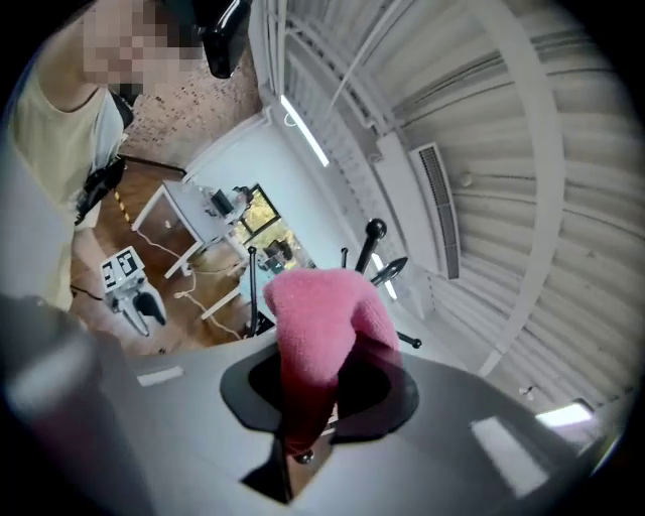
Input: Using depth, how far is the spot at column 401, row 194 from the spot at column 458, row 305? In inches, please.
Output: 81.3in
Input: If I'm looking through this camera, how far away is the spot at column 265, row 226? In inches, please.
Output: 141.8in
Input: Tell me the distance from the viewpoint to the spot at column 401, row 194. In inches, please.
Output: 55.3in
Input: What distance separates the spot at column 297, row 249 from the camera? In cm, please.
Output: 391.6cm
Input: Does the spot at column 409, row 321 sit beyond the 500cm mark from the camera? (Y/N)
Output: N
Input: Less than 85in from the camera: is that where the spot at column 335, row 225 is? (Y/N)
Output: N
